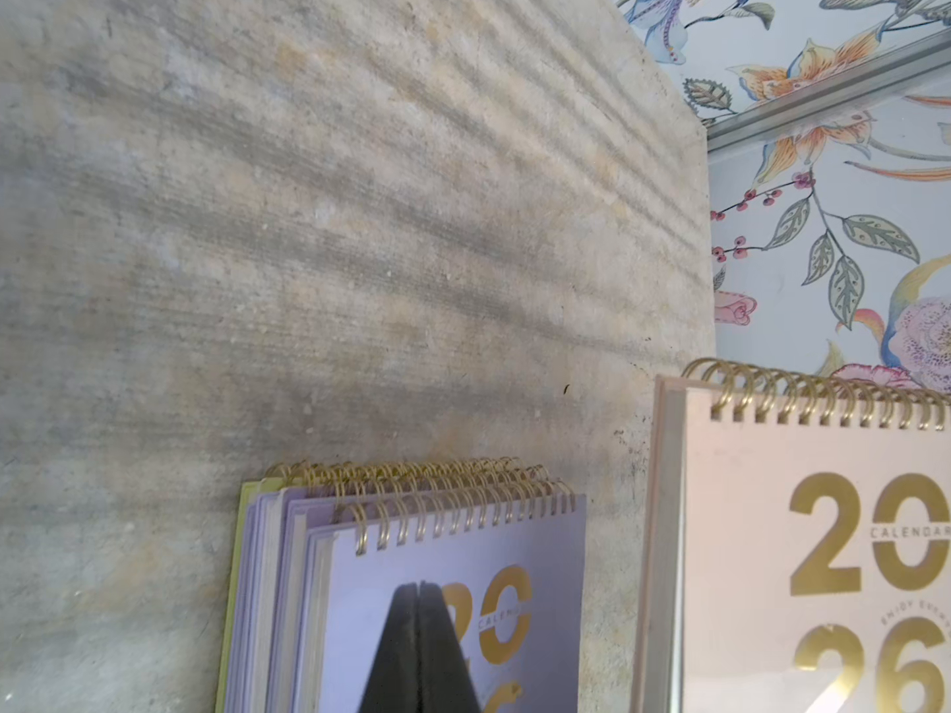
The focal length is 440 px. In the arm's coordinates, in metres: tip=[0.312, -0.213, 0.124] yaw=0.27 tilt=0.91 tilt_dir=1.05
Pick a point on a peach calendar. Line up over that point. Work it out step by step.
Peach calendar: at (854, 572)
Spot straight below the gripper: (289, 551)
Offset right in the picture ~ 0.137 m
Offset up in the picture ~ -0.008 m
Picture right, in the arm's axes = (cos(yaw), sin(yaw)) = (cos(0.27), sin(0.27)) = (0.964, 0.267)
Picture up, in the arm's axes = (-sin(yaw), cos(yaw)) = (-0.267, 0.964)
Move = offset right * picture right + offset up * picture up = 0.137 * (0.964, 0.267) + (-0.008) * (-0.267, 0.964) = (0.134, 0.029) m
Goal = tip + move = (0.312, -0.213) + (0.134, 0.029) = (0.446, -0.184) m
Distance to move = sqrt(0.134**2 + 0.029**2) = 0.137 m
Lined up already (within 0.02 m)? 0.137 >= 0.02, so no
